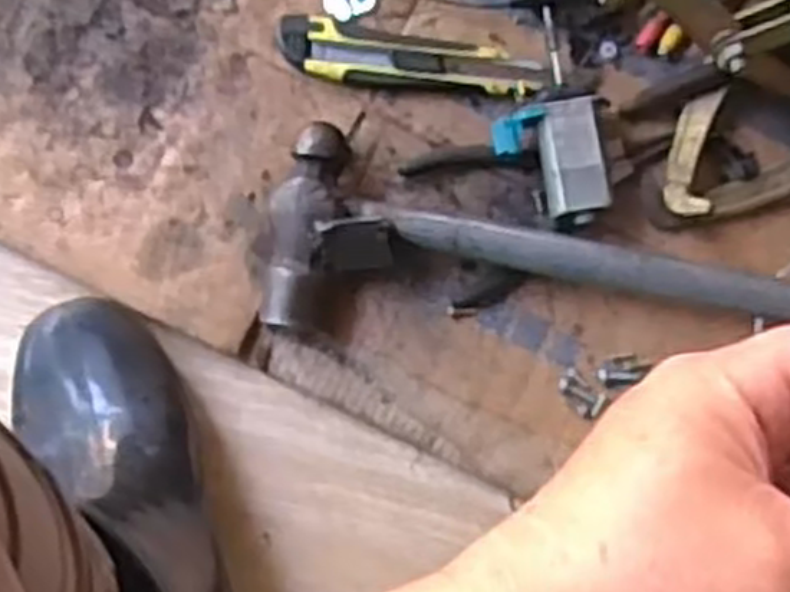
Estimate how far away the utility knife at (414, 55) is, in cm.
69.8
